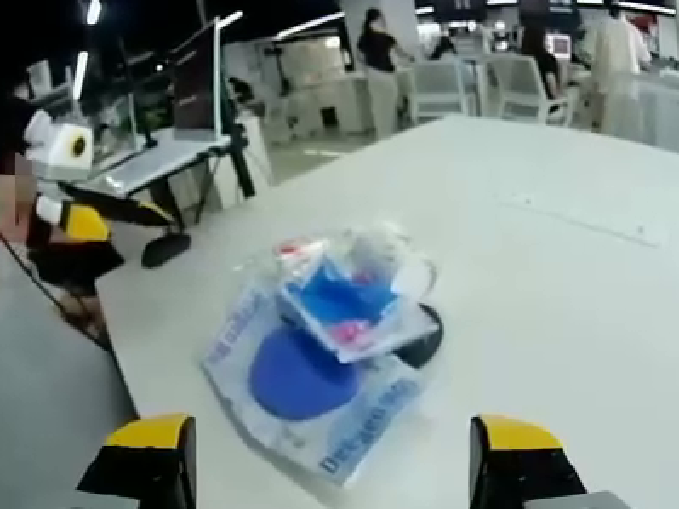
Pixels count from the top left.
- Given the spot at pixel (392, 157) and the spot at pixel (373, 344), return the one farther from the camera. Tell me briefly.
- I'd go with the spot at pixel (392, 157).
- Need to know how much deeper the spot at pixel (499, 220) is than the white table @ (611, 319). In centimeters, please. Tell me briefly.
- Something like 20.9 cm.
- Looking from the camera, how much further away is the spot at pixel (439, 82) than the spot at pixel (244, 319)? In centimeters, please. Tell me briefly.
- I'd say 237.9 cm.
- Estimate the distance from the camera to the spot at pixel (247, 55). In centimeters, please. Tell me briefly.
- It's roughly 478.4 cm from the lens.
